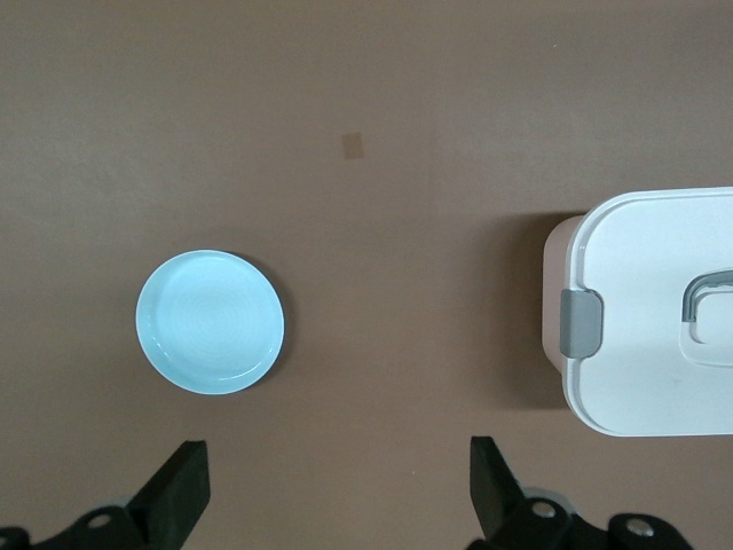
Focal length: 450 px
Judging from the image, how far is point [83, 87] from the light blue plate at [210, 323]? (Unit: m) 0.322 m
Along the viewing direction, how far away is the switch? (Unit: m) can't see any switch
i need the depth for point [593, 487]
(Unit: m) 0.598 m
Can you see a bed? nope
